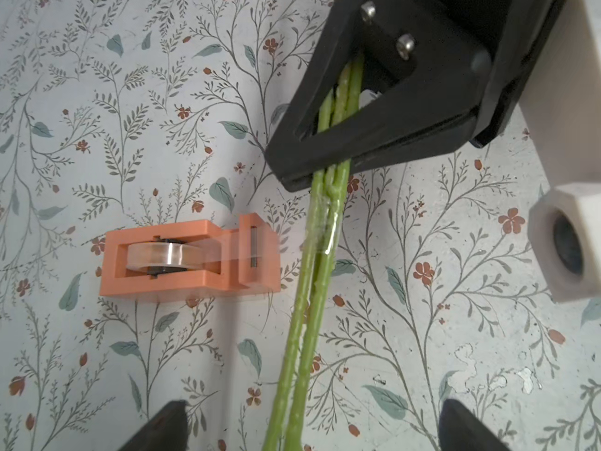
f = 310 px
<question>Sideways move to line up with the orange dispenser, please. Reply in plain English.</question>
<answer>I need to move sideways to line up with the orange dispenser, and the move is 53 millimetres left.</answer>
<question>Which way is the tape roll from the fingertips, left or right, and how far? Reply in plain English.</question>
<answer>Seen from the wrist camera, the tape roll is offset from the fingertips by 108 millimetres left.</answer>
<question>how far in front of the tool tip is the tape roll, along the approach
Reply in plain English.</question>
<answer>Only counting the approach direction, the tape roll is forward of the fingertip plane by 109 millimetres.</answer>
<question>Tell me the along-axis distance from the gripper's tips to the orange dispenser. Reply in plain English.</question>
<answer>Along the gripper's pointing direction, the orange dispenser lies ahead of the fingertips by 110 millimetres.</answer>
